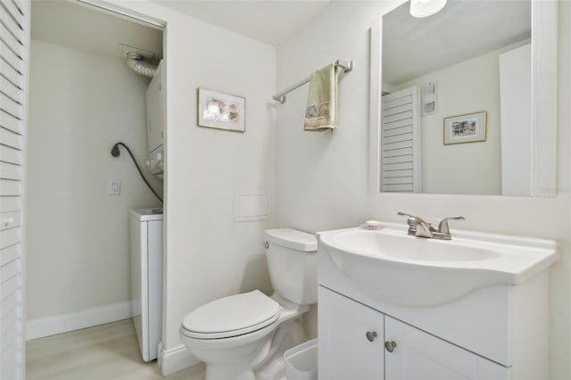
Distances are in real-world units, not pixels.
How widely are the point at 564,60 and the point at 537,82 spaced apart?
8 cm

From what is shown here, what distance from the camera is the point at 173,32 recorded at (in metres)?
1.59

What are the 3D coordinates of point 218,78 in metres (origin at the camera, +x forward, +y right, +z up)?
(1.77, -0.45, 0.73)

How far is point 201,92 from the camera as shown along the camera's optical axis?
1683 millimetres

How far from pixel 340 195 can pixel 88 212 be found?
197cm

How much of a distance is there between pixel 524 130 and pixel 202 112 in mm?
1566

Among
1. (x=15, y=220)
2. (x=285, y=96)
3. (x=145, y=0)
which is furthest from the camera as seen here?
(x=285, y=96)

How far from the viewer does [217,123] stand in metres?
1.75

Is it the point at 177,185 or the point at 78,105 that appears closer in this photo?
the point at 177,185

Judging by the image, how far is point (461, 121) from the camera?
102cm

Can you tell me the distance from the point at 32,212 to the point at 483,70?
9.16 feet

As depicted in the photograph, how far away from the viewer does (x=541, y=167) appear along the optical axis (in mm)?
816

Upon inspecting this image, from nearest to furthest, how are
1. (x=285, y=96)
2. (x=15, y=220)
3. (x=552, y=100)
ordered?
(x=552, y=100)
(x=15, y=220)
(x=285, y=96)

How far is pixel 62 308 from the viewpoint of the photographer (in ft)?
6.63

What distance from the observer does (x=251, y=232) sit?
6.31 feet

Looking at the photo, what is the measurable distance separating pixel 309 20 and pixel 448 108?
111 cm

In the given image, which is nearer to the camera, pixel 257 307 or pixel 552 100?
pixel 552 100

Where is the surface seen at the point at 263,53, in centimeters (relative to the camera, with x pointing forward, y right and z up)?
(197, -16, 100)

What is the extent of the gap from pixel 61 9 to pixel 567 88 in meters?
2.45

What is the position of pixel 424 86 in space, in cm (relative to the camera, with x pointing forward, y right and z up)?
(115, 60, 45)

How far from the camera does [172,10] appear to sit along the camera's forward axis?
1.58 meters

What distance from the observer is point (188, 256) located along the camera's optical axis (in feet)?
5.44
